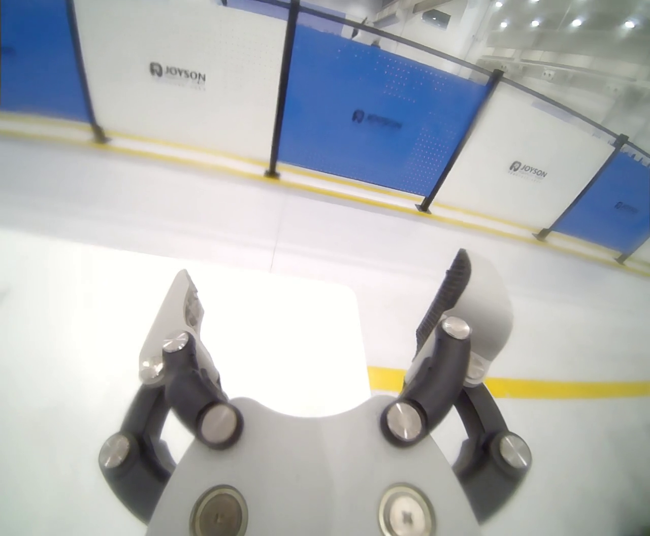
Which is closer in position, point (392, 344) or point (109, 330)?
point (109, 330)

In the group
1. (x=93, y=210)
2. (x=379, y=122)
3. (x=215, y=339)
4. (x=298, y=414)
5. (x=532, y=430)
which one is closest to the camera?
(x=298, y=414)

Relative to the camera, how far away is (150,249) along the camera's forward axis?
1.272 meters

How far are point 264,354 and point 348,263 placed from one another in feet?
3.924

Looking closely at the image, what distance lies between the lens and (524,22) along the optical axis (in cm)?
188.3

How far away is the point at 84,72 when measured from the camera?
5.426 ft

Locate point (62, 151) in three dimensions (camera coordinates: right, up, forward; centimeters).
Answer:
(-193.5, 81.6, 172.6)

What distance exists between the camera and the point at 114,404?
27.9cm

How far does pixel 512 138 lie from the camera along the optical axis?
1.906 meters

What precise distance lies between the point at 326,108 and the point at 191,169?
113.1cm

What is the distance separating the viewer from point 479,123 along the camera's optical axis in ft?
6.041

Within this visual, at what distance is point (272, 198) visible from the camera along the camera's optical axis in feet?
5.996

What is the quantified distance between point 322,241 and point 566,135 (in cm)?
227.6

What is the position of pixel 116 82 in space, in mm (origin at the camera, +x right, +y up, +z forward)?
(-1496, 1315, 1708)

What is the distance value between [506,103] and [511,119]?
0.446ft

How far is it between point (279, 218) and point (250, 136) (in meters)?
0.819

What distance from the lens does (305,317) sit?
430 mm

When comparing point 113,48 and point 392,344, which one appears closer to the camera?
point 392,344

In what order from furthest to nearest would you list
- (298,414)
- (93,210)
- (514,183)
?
1. (514,183)
2. (93,210)
3. (298,414)

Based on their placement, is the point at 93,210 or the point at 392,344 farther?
the point at 93,210

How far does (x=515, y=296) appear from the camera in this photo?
1666 mm

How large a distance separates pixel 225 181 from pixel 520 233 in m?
2.844

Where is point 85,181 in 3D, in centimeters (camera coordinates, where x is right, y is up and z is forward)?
(-153.8, 50.9, 154.7)
